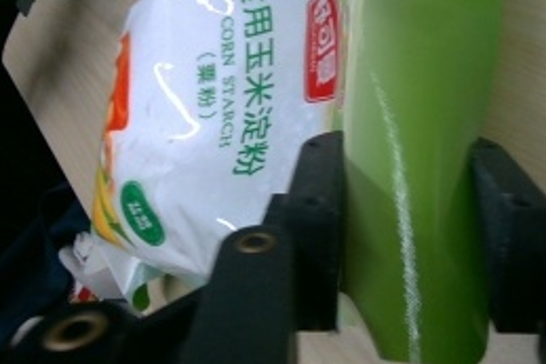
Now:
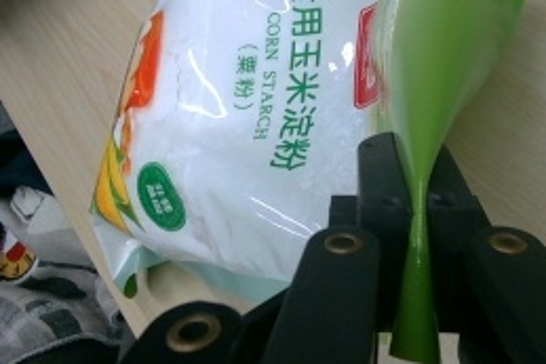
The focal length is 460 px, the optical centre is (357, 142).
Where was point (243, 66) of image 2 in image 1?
[203, 75]
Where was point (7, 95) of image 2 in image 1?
[59, 151]
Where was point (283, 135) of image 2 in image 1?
[244, 140]
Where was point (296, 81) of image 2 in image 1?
[252, 83]
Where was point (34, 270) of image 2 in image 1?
hidden
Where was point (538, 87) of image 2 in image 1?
[531, 33]
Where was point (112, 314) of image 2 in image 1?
hidden
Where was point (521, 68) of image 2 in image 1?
[509, 16]
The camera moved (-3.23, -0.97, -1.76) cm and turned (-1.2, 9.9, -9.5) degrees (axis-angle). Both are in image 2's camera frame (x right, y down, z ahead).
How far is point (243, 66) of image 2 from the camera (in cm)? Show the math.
In image 1: (203, 75)
Lens distortion: small
Corrected for the turn = (203, 75) rotated by (1.2, -9.9, 9.5) degrees = (123, 26)
Shift in x = 123 - 243 = -120 px
Pixels from centre = 123 - 357 = -234 px
Depth = (focal length · move right - pixels from centre · move ahead) / shift = (460 · (-3.23) - (-234) · (-1.76)) / (-120) = (-1485.8 - 411.84) / (-120) = -1897.64 / (-120) = 15.8 cm
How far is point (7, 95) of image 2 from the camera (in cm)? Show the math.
In image 1: (59, 151)
Lens distortion: small
Corrected for the turn = (59, 151) rotated by (1.2, -9.9, 9.5) degrees = (-66, 78)
Shift in x = -66 - 7 = -73 px
Pixels from centre = -66 - 357 = -423 px
Depth = (focal length · move right - pixels from centre · move ahead) / shift = (460 · (-3.23) - (-423) · (-1.76)) / (-73) = (-1485.8 - 744.48) / (-73) = -2230.28 / (-73) = 30.6 cm
